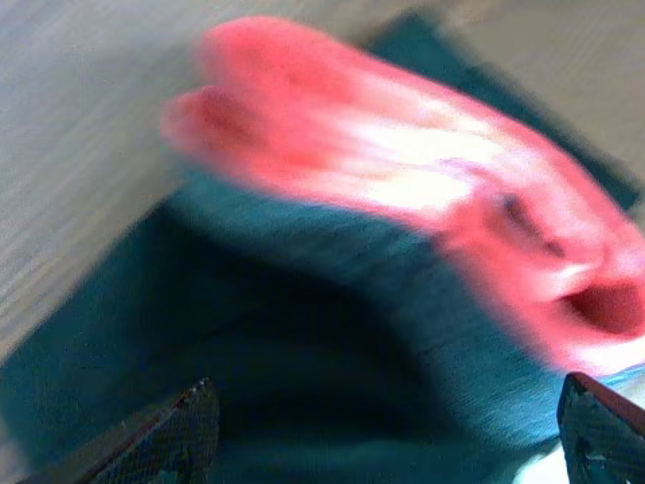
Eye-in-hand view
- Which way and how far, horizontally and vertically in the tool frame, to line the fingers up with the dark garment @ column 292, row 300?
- Left 3.9 cm, down 3.9 cm
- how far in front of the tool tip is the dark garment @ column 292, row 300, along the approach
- 9.6 cm
